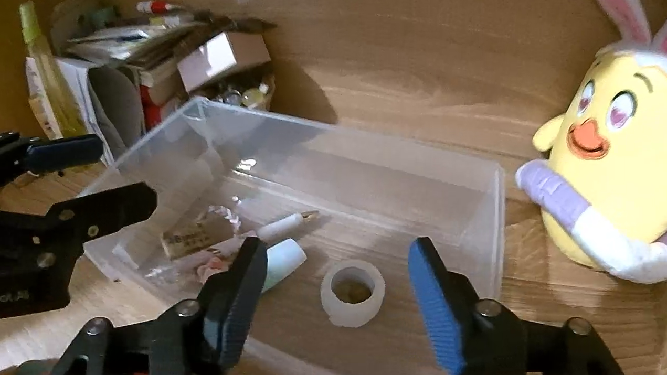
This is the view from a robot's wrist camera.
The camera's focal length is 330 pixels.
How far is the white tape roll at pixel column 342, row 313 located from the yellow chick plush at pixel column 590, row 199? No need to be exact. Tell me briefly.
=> About 7 inches.
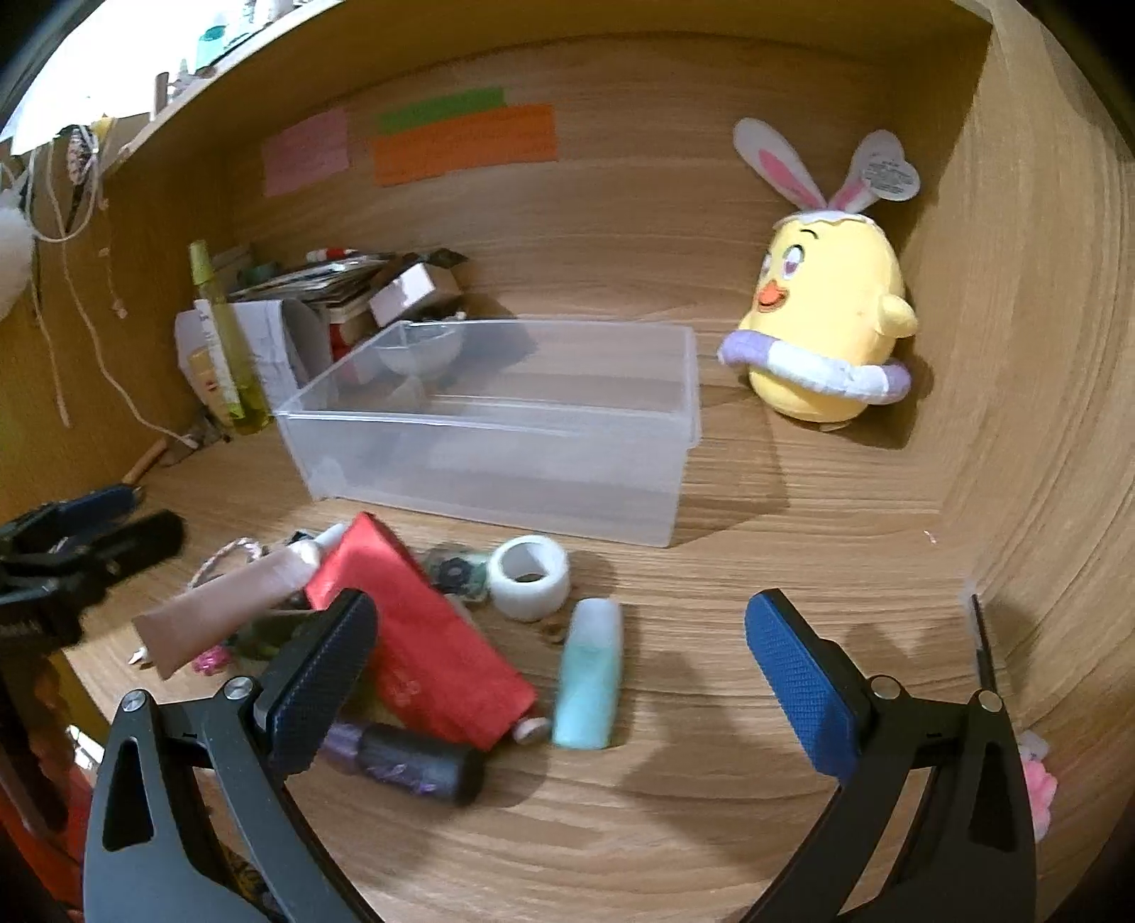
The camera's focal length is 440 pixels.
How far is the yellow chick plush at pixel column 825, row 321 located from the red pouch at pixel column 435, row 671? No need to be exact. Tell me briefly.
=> About 12 inches.
